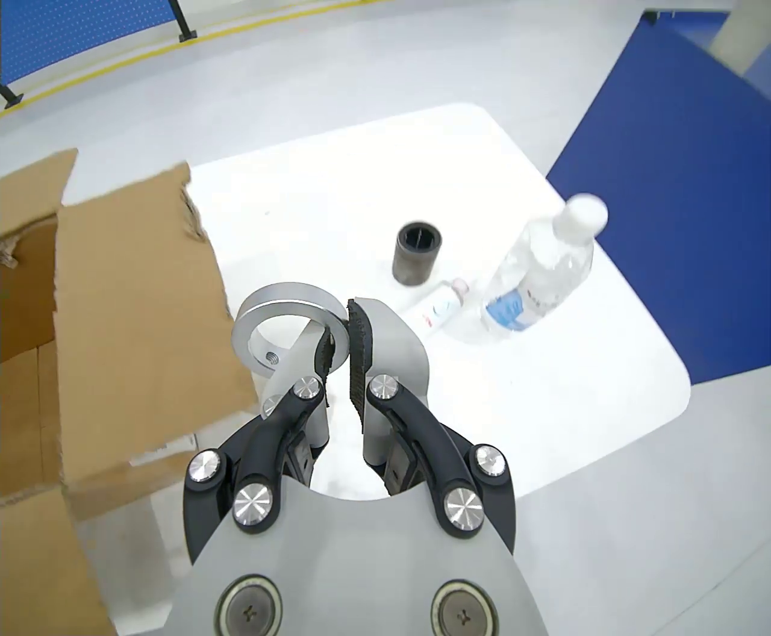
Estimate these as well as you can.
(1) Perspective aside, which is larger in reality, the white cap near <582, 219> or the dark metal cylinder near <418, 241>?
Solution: the dark metal cylinder
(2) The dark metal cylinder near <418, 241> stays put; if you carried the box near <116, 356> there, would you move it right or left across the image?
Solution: right
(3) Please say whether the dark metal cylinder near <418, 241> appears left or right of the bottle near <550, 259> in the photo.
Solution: left
